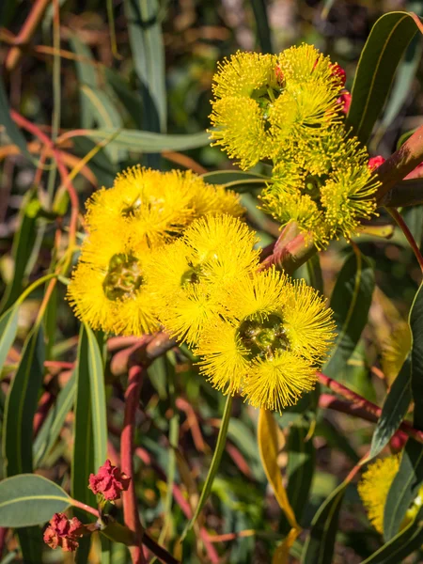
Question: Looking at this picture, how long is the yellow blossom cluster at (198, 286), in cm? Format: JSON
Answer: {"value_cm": 13.2}

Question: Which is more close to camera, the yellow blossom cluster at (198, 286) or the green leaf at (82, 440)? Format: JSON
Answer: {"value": "yellow blossom cluster"}

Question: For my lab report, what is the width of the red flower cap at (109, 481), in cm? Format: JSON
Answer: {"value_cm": 1.9}

